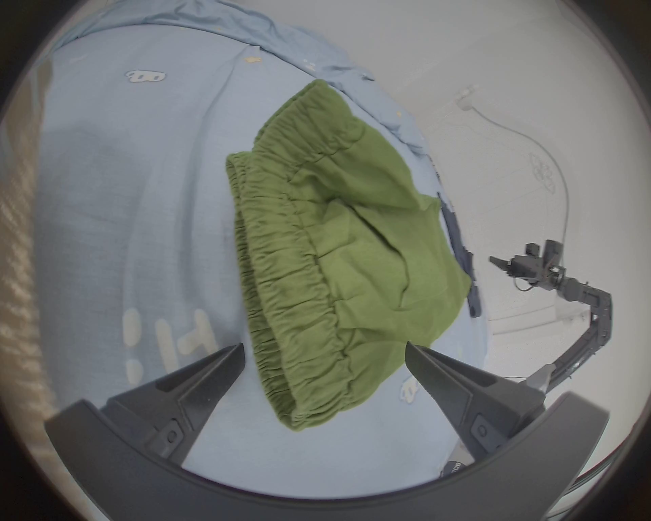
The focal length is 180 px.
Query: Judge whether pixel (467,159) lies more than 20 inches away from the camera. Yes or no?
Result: Yes
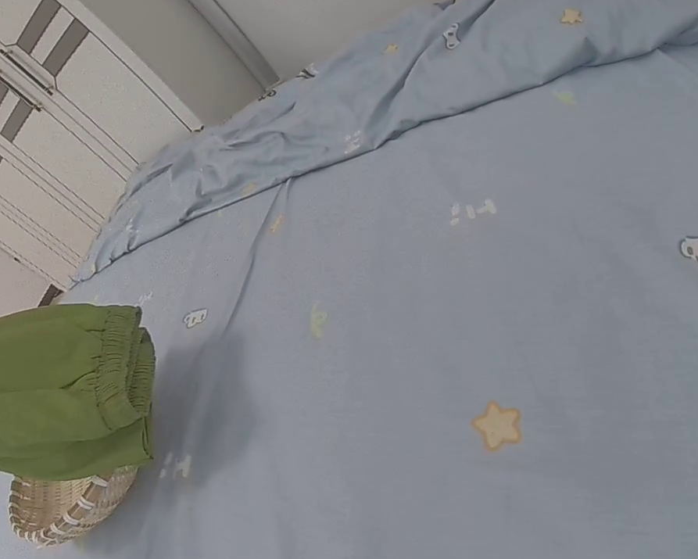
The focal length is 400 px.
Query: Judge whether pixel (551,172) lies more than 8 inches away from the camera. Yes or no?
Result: Yes
